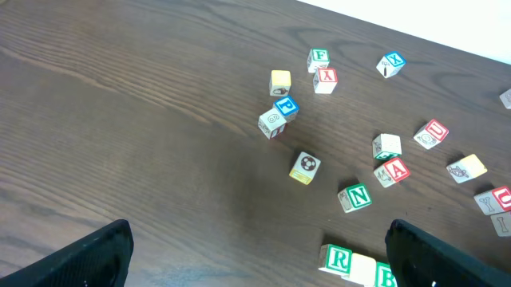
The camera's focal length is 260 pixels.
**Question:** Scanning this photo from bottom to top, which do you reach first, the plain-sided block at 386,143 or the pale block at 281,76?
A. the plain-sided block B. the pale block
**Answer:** A

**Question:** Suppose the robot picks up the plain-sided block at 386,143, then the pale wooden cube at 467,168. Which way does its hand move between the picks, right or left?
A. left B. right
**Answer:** B

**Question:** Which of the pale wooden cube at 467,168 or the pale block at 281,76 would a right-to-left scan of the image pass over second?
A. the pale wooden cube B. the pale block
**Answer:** B

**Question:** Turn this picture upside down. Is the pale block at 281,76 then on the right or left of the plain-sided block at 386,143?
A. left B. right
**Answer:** B

